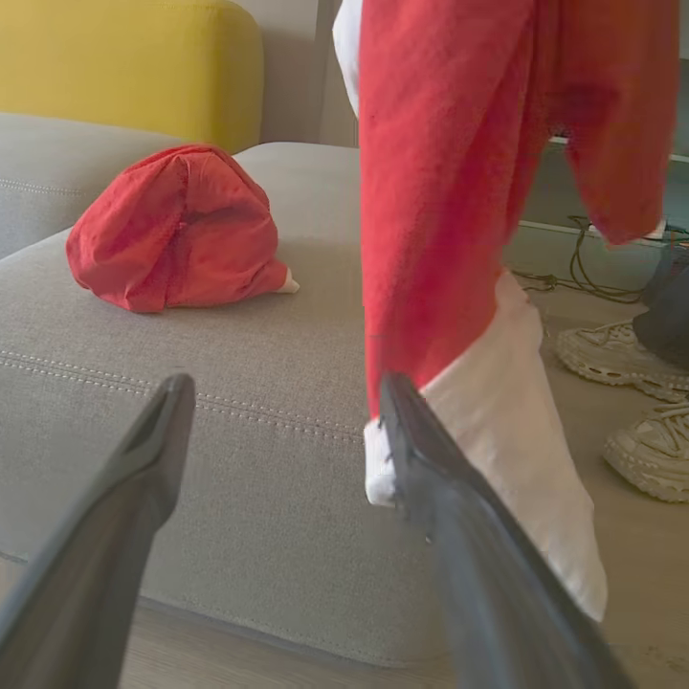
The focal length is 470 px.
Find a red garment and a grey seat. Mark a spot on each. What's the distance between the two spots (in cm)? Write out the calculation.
Red garment: at (173, 237), depth ~ 37.4 cm
Grey seat: at (33, 365), depth ~ 36.2 cm
Offset in the image plane ~ 14.7 cm
Depth offset = 37.4 - 36.2 = 1.2 cm
Distance = sqrt(offset in the image plane**2 + depth offset**2) = sqrt(14.7**2 + 1.2**2) = 14.7 cm
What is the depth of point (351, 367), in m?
0.351
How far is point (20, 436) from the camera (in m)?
0.370
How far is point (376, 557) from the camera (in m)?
0.340
